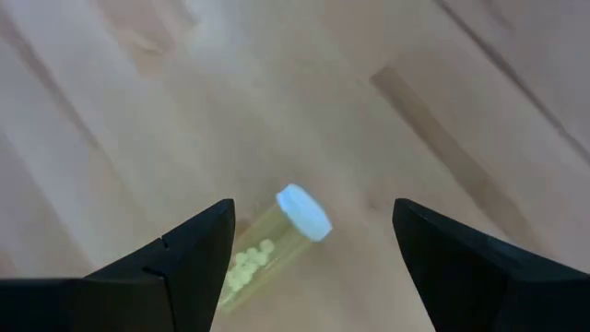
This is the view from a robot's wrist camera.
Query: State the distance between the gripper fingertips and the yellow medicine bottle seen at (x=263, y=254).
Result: 5.3 centimeters
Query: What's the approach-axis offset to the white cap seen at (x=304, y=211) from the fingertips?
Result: 2.3 centimeters
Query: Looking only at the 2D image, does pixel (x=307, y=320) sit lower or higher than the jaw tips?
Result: Lower
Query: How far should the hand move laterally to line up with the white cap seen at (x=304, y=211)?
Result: Left 0.5 centimeters
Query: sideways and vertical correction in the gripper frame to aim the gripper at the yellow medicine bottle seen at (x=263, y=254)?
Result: Left 2.5 centimeters; down 3.8 centimeters
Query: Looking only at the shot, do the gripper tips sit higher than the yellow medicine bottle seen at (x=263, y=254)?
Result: Yes
